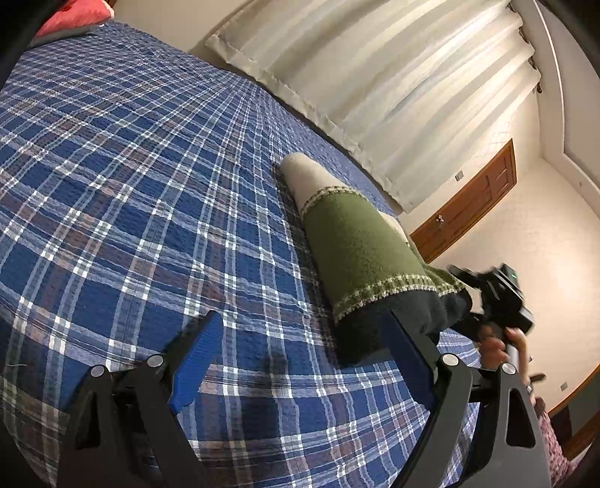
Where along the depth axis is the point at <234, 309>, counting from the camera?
0.128m

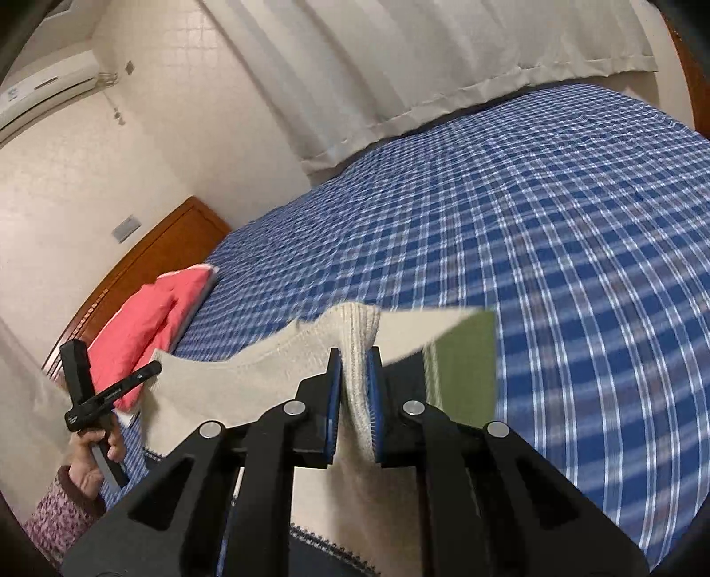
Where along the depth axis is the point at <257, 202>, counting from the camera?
1.337m

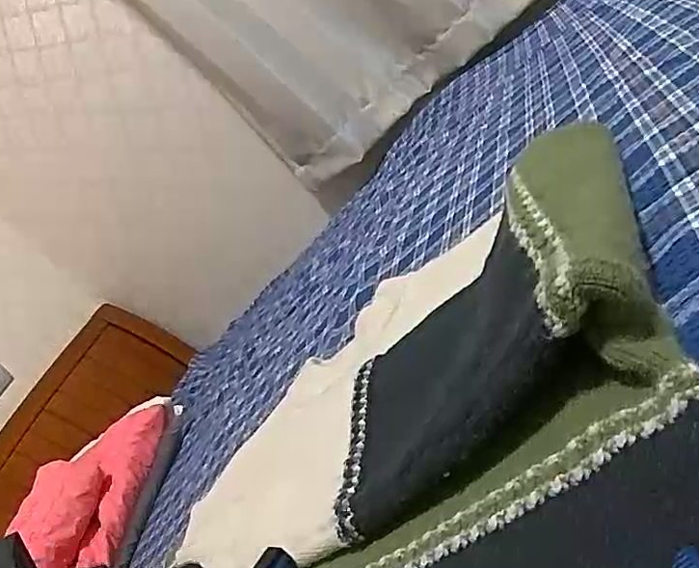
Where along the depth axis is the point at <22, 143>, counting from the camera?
1.542m

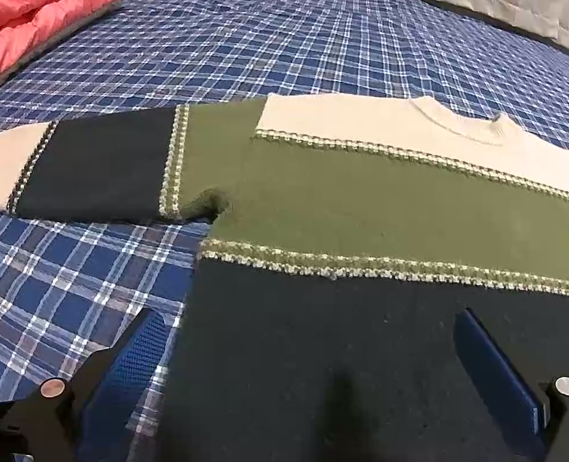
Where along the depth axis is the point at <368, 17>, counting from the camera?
0.667m

